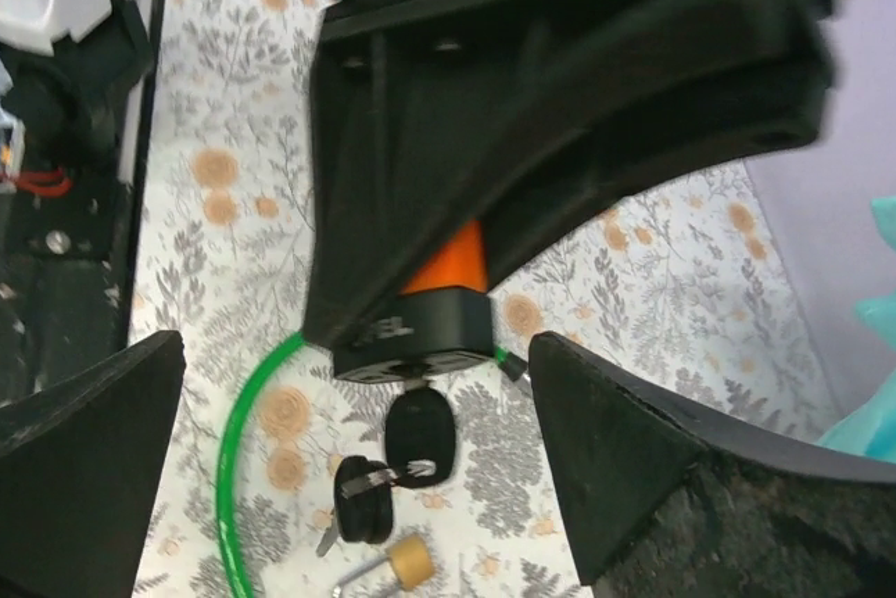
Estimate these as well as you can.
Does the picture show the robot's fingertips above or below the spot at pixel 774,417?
above
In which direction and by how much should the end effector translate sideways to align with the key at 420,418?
right 1.6 cm
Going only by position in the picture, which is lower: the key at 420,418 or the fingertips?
the key at 420,418
